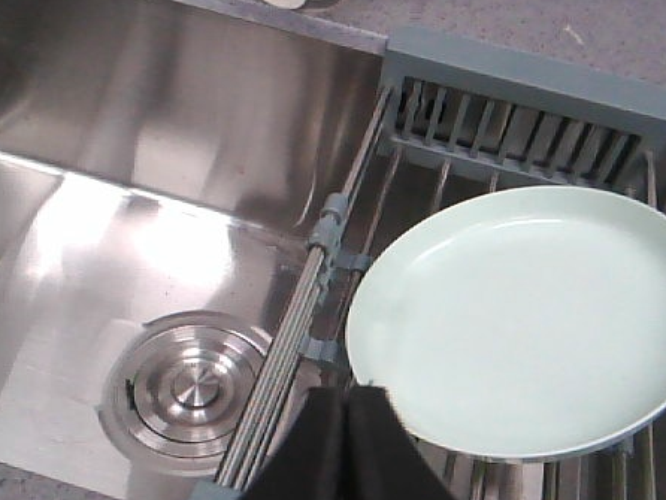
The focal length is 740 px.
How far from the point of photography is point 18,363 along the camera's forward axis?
1.760ft

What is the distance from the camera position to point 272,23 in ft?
1.70

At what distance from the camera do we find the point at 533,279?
0.42m

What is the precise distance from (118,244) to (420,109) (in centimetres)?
27.2

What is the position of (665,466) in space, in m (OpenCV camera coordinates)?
(0.156, 0.102, 0.351)

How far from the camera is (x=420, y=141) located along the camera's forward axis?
538mm

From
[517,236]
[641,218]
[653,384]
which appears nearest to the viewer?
[653,384]

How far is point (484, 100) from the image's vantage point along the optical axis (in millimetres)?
503

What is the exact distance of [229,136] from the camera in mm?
590

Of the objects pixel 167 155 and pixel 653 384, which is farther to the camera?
pixel 167 155

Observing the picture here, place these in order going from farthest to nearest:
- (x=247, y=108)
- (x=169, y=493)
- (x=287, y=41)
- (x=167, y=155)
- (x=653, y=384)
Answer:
1. (x=167, y=155)
2. (x=247, y=108)
3. (x=287, y=41)
4. (x=169, y=493)
5. (x=653, y=384)

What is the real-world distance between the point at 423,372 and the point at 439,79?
8.22 inches

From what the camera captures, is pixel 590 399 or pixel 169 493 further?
pixel 169 493

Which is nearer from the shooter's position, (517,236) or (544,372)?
(544,372)

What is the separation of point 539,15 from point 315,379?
326 millimetres

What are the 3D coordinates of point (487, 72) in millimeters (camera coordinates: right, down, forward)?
(100, -115, 485)

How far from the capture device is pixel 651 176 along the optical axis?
0.47m

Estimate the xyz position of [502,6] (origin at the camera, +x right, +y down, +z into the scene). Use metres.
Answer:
(0.124, -0.179, 0.552)

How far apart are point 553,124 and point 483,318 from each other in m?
0.17

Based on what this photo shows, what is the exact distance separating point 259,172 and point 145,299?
13.5cm

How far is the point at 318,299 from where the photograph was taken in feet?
1.23

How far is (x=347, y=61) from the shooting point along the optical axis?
52.1 cm

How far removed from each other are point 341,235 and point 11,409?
278 millimetres
